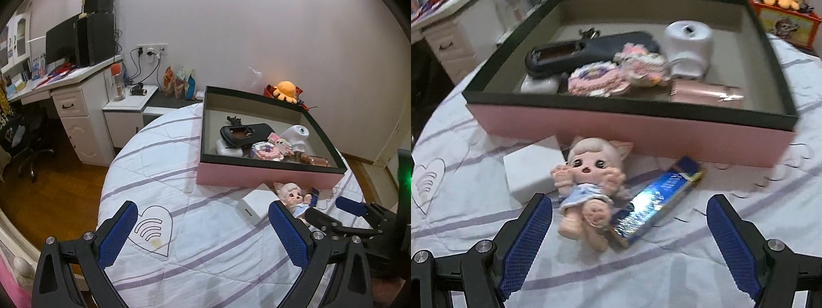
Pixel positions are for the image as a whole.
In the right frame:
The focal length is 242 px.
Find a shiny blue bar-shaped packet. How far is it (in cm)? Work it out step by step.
Pixel: (656, 203)
Opposite edges: (641, 190), (664, 215)
Apparent size = √((664 − 641)² + (215 − 190)²) = 34 px
Physical size ≈ 2.3 cm
Depth = focal length × physical size / apparent size = 242 × 2.3 / 34 = 16.4 cm
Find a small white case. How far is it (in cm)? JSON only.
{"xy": [539, 84], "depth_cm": 22.7}
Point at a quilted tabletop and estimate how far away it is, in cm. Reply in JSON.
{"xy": [808, 179], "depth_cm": 15.8}
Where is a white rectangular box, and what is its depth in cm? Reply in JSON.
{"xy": [533, 170], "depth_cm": 17.2}
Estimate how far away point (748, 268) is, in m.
0.07
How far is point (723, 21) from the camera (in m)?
0.29
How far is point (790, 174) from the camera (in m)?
0.16
